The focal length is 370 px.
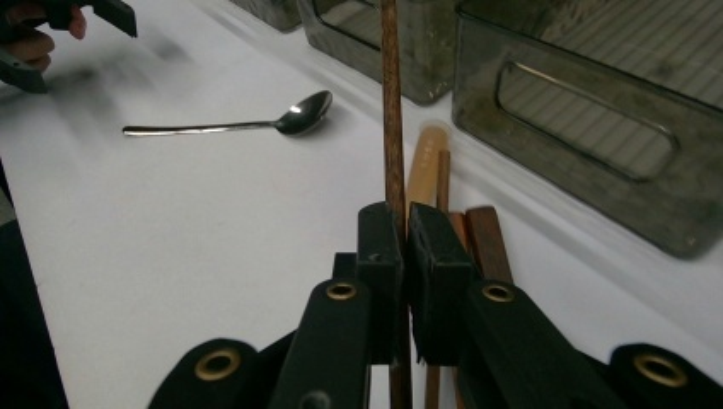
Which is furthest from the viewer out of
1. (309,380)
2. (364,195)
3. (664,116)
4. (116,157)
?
(116,157)

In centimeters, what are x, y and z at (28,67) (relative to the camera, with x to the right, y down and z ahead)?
(-23.2, -9.6, 25.7)

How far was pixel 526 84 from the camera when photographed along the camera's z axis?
0.840ft

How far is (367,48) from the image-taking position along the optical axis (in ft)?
0.88

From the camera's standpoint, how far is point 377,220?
0.09 m

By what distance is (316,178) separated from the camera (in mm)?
240

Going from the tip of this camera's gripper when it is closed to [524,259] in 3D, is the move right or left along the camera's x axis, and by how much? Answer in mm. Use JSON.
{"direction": "right", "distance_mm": 74}

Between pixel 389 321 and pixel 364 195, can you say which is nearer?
pixel 389 321

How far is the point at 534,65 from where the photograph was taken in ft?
0.56

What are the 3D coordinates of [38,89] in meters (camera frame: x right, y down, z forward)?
(-0.232, -0.083, 0.264)

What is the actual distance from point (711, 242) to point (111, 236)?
32.5cm

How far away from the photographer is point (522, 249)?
19.0 centimetres

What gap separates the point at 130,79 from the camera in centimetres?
35.9

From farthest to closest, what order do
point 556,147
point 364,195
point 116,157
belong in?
point 116,157
point 364,195
point 556,147

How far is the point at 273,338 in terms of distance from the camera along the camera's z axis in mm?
183

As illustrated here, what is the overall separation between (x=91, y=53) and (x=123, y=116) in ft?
0.50

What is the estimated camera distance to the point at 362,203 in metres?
0.22

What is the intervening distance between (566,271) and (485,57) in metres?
0.12

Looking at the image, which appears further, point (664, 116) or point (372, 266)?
point (664, 116)

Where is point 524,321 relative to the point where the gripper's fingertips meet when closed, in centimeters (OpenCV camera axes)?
(1.8, 1.2, -5.2)

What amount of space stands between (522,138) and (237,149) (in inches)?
7.52

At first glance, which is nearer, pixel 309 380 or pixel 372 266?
pixel 309 380

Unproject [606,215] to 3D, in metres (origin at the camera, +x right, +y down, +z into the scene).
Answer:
(0.128, 0.006, 0.192)

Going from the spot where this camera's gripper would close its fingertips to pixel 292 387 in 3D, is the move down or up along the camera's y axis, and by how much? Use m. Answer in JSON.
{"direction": "down", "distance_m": 0.017}

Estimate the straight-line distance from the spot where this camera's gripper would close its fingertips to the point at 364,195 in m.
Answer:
0.11

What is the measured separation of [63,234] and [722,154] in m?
0.35

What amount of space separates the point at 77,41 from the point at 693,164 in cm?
56.9
